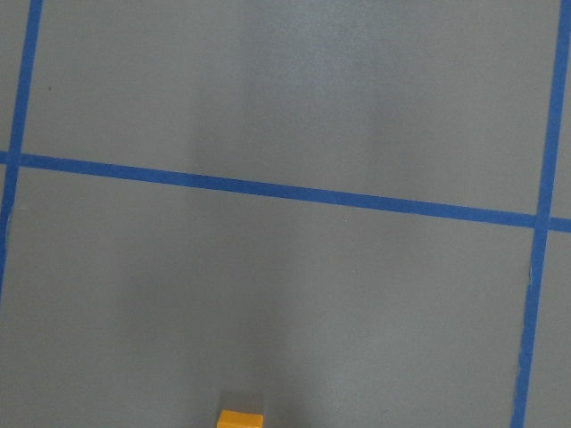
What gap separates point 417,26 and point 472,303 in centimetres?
21.1

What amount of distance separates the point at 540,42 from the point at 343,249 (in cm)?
21.4

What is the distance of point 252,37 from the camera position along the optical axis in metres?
0.313

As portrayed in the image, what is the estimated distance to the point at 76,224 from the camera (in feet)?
1.032

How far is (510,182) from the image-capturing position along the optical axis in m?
0.306

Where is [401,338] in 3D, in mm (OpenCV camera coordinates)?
(86, 94, 307)

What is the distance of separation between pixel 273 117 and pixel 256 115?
0.042ft

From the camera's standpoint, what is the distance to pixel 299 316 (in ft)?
1.015

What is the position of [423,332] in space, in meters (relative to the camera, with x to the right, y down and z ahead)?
(0.102, 0.089, 0.307)

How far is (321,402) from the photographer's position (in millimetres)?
308

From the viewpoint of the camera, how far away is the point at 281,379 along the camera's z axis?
309mm

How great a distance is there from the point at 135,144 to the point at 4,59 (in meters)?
0.123

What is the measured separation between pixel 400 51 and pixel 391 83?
25mm

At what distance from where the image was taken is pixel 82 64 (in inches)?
12.44

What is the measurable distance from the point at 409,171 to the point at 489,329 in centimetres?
13.1

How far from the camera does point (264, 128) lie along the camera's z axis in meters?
0.312

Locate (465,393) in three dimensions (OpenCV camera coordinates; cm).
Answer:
(13.2, 13.4, 30.5)

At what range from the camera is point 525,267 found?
1.001 ft
